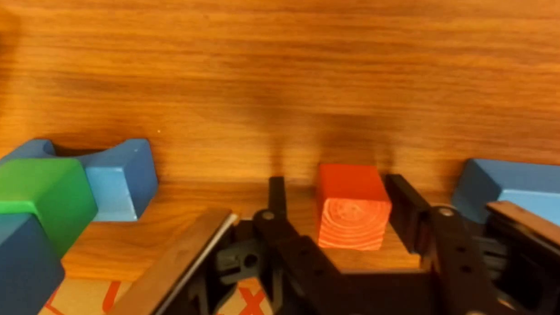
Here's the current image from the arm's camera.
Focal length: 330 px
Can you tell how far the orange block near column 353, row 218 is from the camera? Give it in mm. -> 148 millimetres.
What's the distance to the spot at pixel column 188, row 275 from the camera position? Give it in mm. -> It's about 92 millimetres away.
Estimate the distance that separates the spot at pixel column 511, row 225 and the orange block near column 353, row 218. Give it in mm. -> That's roughly 58 millimetres.
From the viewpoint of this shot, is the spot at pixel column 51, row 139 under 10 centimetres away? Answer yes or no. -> No
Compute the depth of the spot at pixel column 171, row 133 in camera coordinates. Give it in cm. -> 16.8 centimetres.
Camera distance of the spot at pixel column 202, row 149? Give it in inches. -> Roughly 6.8 inches from the viewpoint.
